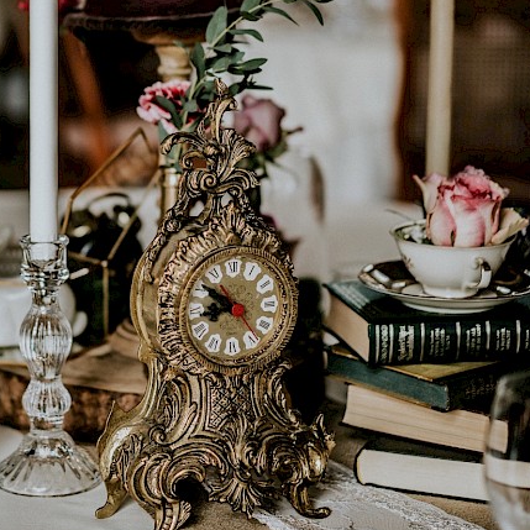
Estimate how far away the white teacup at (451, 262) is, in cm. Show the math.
Endpoints: (392, 233), (504, 259)
Actual size ~ 8.2 cm
Size in pixels = sqrt((504 - 392)**2 + (259 - 233)**2) = 115 px
Focal length ~ 1210 px
Depth = focal length * actual size / size in pixels = 1210 * 8.2 / 115 = 86.3 cm
